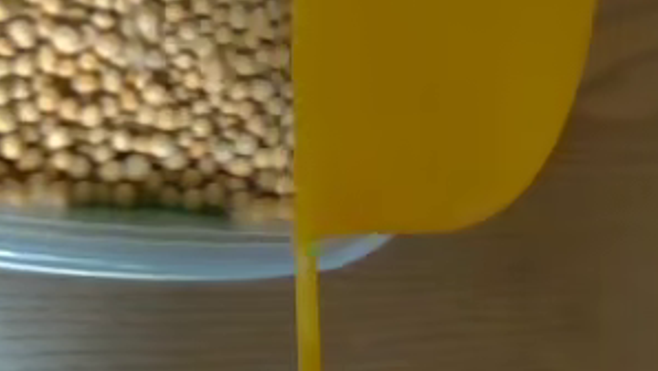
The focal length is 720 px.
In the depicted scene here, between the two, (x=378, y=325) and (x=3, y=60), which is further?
(x=378, y=325)

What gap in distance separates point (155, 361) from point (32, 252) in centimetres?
9.9

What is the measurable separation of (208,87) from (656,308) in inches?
9.22

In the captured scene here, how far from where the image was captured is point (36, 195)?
183mm

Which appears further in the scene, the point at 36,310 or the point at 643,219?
the point at 643,219

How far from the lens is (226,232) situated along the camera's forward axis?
0.192 metres

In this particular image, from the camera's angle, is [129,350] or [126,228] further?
[129,350]

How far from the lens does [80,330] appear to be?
0.247m

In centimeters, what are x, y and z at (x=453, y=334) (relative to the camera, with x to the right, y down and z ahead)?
(5.1, 6.2, 29.4)

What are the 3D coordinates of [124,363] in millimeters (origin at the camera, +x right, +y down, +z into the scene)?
(-74, 64, 253)

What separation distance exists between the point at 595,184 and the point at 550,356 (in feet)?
0.251

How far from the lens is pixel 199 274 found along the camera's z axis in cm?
18.6

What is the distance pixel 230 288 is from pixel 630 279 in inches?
7.05

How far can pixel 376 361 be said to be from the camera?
11.18 inches

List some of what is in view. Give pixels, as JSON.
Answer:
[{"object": "yellow scoop", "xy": [440, 32]}]

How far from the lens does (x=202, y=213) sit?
0.671 feet

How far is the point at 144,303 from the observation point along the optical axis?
25.3 cm

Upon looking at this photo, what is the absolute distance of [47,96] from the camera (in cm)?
18.7
